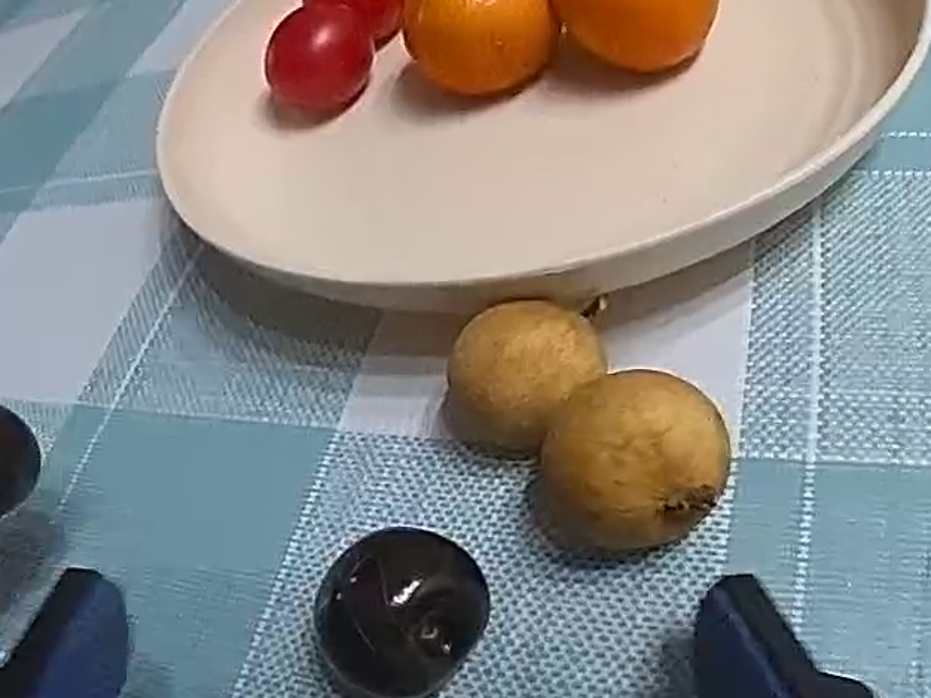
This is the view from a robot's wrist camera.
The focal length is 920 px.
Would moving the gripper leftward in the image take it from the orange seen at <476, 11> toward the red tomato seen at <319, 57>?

Yes.

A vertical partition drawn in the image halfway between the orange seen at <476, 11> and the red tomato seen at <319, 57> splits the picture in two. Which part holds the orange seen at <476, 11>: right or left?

Right.

